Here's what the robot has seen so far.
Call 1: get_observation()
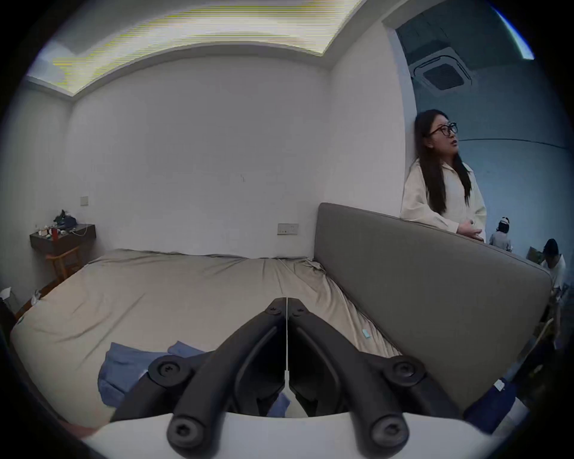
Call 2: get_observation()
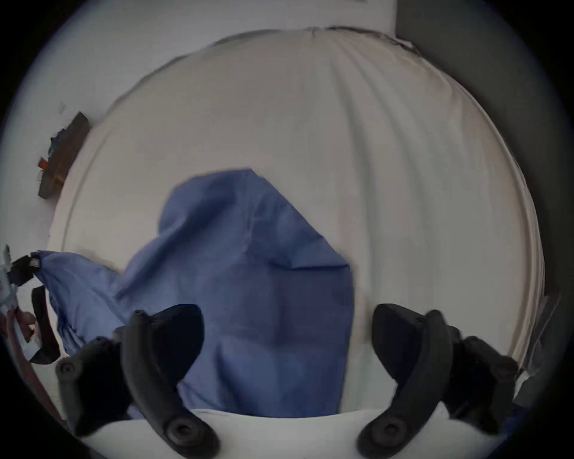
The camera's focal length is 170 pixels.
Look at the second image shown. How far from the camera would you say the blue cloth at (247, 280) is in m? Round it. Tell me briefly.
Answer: About 0.1m.
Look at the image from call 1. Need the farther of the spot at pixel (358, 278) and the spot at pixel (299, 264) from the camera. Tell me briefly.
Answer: My answer is the spot at pixel (299, 264).
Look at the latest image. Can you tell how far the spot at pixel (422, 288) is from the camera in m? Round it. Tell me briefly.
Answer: Roughly 0.1m from the viewpoint.
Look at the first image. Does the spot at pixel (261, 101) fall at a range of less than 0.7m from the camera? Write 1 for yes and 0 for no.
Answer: 0
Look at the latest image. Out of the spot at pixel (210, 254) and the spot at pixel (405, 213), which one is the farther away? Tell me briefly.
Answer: The spot at pixel (210, 254) sits farther back.
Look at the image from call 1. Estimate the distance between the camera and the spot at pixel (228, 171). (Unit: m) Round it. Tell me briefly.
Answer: 1.2m.
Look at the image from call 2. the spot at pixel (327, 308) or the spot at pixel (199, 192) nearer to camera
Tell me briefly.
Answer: The spot at pixel (327, 308) is closer to the camera.
